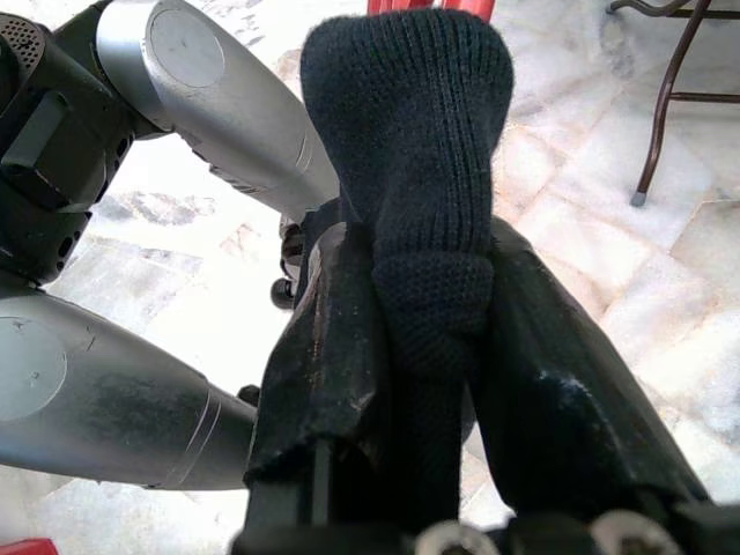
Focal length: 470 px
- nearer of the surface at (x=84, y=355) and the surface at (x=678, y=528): The surface at (x=678, y=528).
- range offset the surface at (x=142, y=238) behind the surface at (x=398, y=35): 0.90 metres.
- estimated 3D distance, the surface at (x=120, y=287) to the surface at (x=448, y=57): 1.00 metres.
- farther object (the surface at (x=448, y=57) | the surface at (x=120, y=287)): The surface at (x=120, y=287).
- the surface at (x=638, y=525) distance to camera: 0.06 metres.
